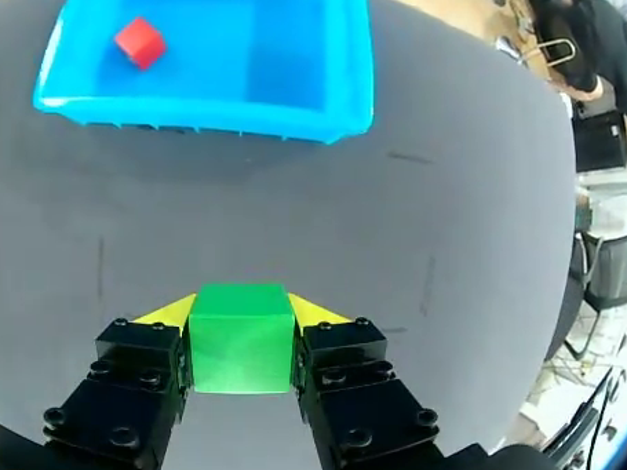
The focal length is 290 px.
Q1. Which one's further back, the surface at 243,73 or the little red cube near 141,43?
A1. surface at 243,73

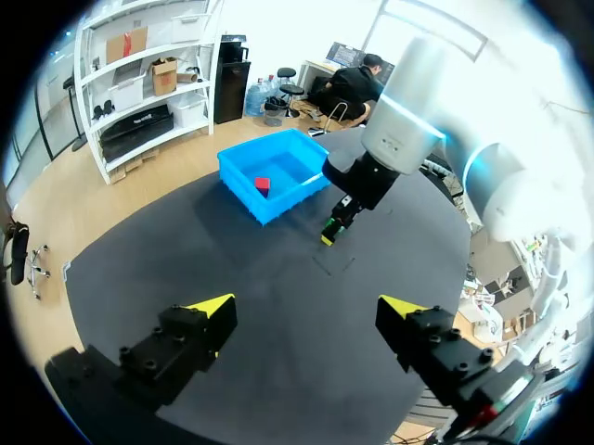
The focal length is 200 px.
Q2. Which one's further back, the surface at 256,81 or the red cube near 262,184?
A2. surface at 256,81

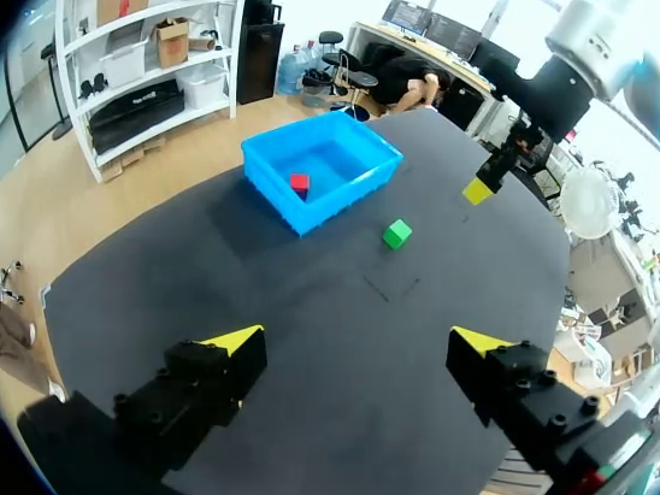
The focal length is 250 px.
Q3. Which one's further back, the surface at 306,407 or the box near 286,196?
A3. box near 286,196

